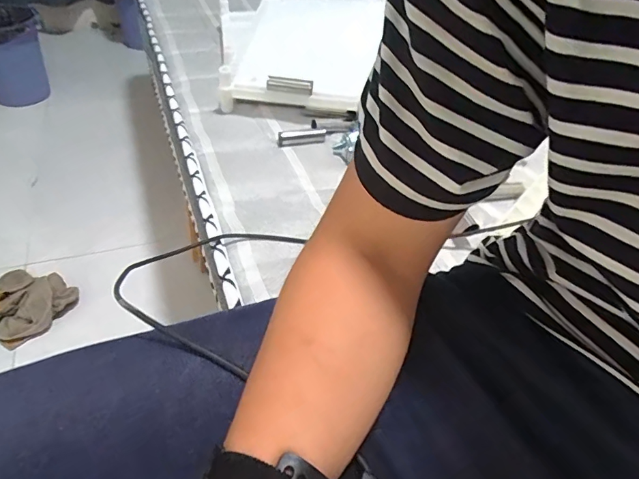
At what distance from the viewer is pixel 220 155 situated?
0.642 m

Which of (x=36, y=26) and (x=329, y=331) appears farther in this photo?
(x=36, y=26)

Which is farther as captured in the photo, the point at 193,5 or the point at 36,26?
the point at 36,26

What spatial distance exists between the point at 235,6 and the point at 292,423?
1.218 meters

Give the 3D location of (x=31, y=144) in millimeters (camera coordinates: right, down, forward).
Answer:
(-998, -327, 1431)

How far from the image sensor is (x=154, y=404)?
26.7cm

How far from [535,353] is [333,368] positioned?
189mm

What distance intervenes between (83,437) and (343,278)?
7.10 inches

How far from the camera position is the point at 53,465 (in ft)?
0.795

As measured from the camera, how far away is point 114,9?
1824 millimetres

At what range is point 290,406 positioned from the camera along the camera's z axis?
0.224 meters

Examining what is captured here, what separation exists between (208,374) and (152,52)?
766mm

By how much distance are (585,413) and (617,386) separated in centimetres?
2.7

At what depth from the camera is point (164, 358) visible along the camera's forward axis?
11.23 inches

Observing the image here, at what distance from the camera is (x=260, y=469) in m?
0.207

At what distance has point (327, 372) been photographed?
0.235 metres

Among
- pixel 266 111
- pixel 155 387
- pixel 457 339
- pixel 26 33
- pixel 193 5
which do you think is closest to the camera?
pixel 155 387

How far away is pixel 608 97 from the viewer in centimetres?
19.5

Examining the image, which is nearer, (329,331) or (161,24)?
(329,331)

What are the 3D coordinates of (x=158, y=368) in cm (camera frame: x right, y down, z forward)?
(-10.7, 8.5, 28.0)

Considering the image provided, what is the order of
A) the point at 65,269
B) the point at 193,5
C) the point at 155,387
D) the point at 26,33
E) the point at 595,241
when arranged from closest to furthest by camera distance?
the point at 595,241, the point at 155,387, the point at 65,269, the point at 193,5, the point at 26,33

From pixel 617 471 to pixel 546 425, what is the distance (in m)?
0.043

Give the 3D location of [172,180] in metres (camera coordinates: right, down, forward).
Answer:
(-0.382, -0.152, 1.104)
